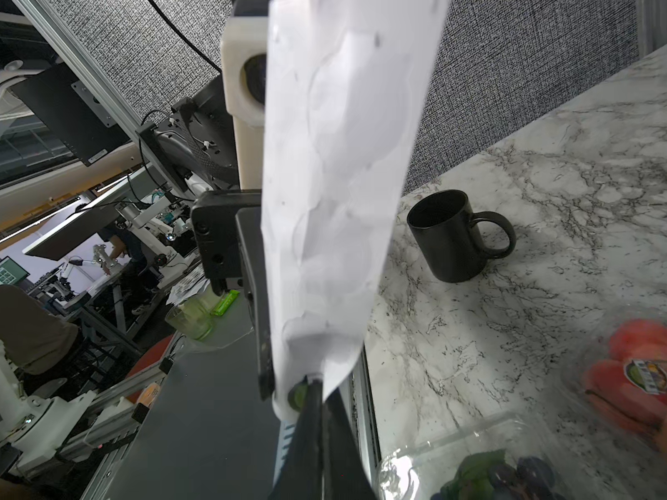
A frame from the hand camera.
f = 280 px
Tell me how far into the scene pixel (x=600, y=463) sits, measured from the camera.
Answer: ~22.3 centimeters
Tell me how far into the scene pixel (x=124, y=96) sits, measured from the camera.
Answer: ~63.6 centimeters
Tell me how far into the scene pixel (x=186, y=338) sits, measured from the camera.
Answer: ~81.2 centimeters
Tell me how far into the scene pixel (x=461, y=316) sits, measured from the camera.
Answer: ~37.6 centimeters
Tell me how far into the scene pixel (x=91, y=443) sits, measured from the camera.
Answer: ~64.2 centimeters
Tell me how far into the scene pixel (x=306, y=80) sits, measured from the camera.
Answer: ~5.0 centimeters
